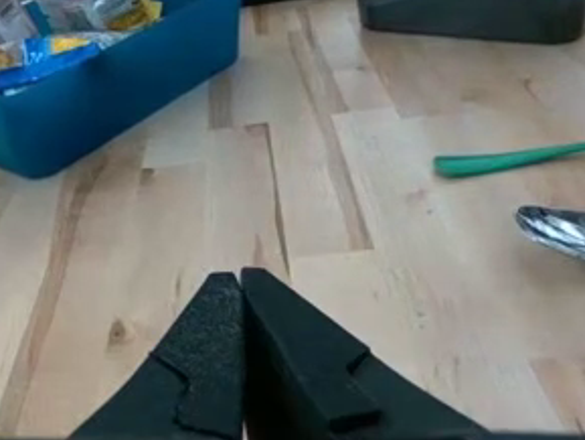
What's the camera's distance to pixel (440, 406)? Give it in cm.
6.7 centimeters.

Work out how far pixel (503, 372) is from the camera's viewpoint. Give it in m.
0.277 meters.

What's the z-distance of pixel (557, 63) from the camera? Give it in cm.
50.1 centimeters.

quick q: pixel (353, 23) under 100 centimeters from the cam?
Yes.

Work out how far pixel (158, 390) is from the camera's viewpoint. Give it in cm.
6.6 centimeters.

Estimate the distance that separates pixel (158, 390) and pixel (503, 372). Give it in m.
0.234 meters.

